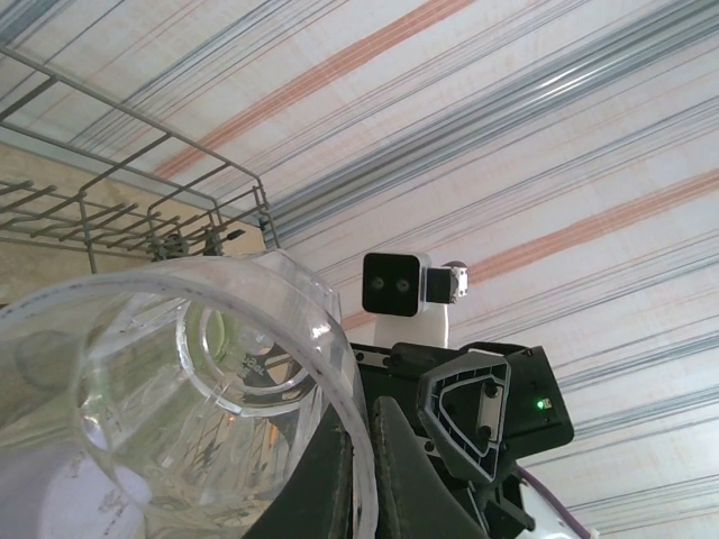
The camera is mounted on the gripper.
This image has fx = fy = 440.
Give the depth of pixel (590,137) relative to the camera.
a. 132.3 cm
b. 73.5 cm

b.

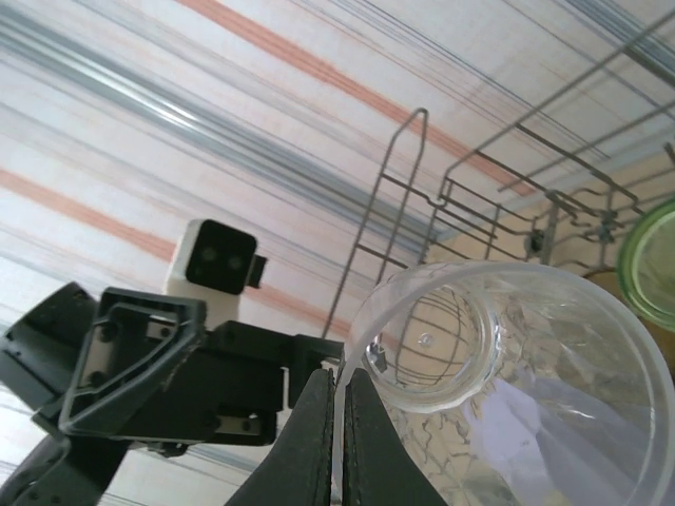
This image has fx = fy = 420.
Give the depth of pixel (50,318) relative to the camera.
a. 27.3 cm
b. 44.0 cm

a.

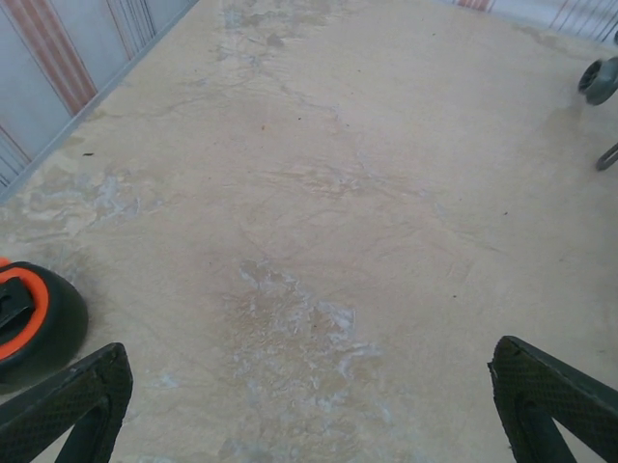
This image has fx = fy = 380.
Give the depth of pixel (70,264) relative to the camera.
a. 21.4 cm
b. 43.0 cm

a.

